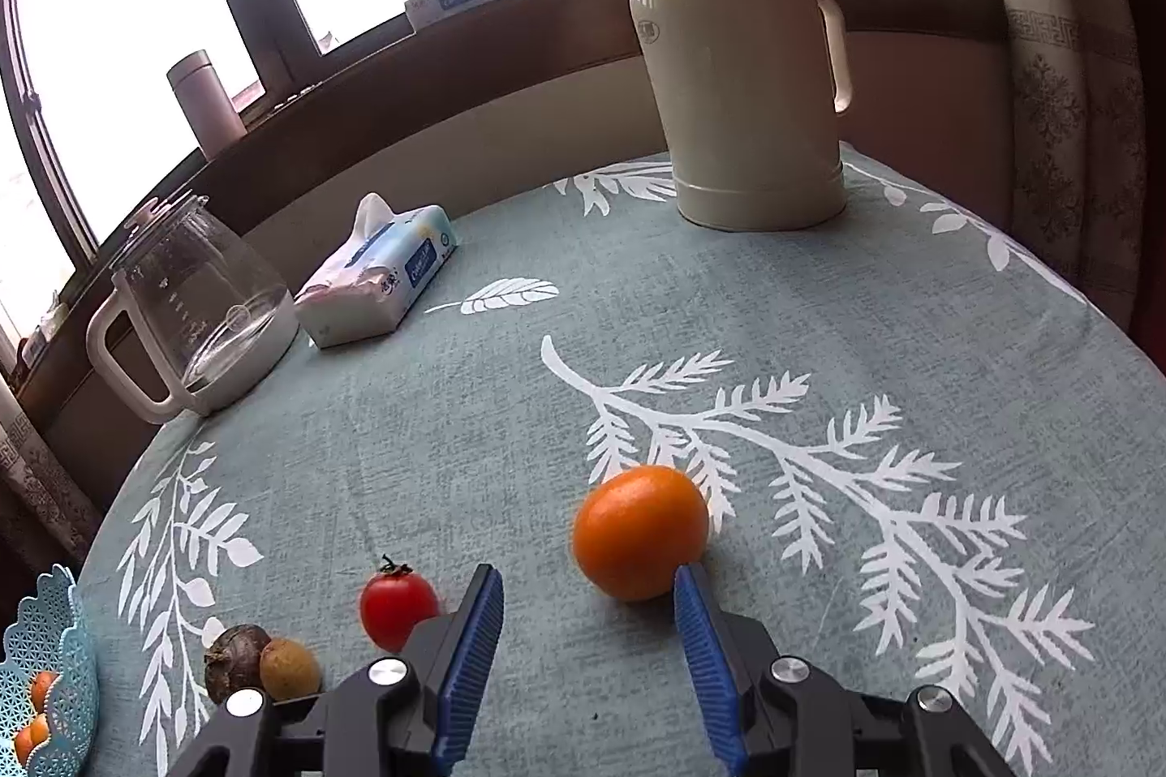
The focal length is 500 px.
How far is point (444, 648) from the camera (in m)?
0.086
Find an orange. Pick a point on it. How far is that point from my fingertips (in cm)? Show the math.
Where the fingertips would meet: at (593, 586), depth ≈ 12.9 cm
Orange: at (640, 530), depth ≈ 13.5 cm
Ahead = object depth - fingertip depth = 13.5 - 12.9 = 0.6 cm
Right of the fingertips ≈ 1.3 cm
Down from the fingertips ≈ -1.4 cm
Distance = sqrt(ahead^2 + right^2 + down^2) = sqrt(0.6^2 + 1.3^2 + (-1.4)^2) = 2.0 cm
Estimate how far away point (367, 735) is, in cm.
5.9
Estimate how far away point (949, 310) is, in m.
0.188
